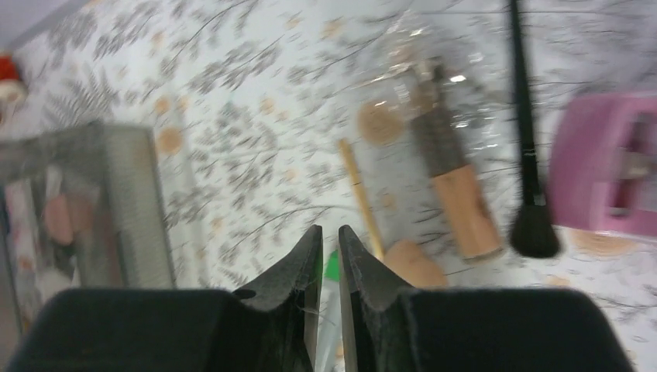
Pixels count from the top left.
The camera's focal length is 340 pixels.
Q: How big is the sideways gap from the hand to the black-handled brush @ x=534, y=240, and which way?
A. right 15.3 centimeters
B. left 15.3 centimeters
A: A
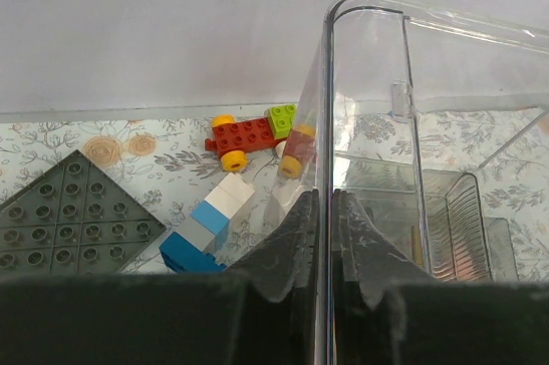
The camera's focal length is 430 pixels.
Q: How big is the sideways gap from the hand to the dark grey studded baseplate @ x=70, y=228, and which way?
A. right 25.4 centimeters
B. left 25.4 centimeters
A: B
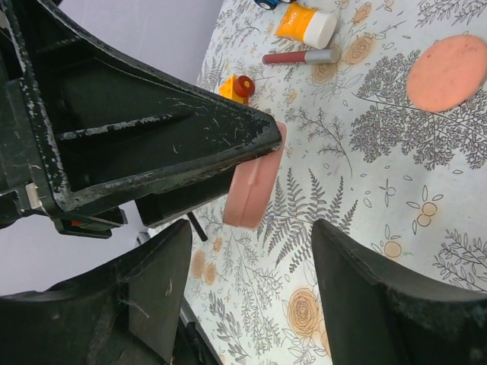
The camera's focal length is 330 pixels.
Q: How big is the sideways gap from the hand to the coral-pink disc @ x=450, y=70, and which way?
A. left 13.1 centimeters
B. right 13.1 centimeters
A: B
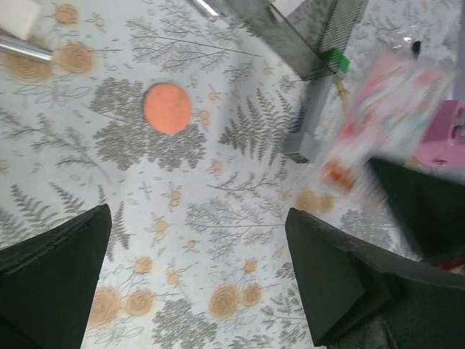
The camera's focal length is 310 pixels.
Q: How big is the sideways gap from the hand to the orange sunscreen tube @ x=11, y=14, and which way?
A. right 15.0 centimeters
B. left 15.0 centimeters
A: B
